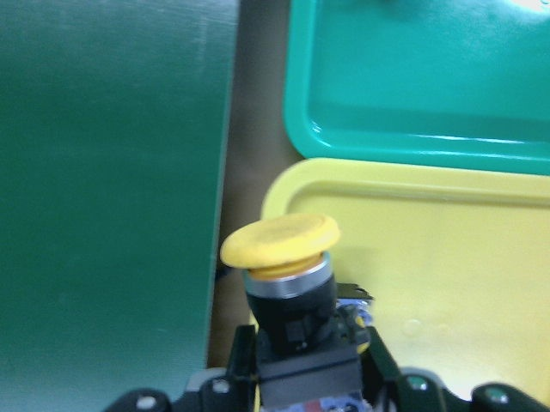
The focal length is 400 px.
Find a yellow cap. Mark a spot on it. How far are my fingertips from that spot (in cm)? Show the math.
Where the fingertips would meet: pixel (307, 352), depth ≈ 16.0 cm
Yellow cap: pixel (268, 246), depth ≈ 12.6 cm
Forward = object depth − fingertip depth = 12.6 − 16.0 = -3.4 cm
Right of the fingertips ≈ -1.4 cm
Down from the fingertips ≈ -4.6 cm
Straight-line distance = √(forward² + right² + down²) = √((-3.4)² + (-1.4)² + (-4.6)²) = 5.9 cm
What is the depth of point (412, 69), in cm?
27.0
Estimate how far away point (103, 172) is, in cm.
17.8
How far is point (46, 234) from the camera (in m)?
0.178
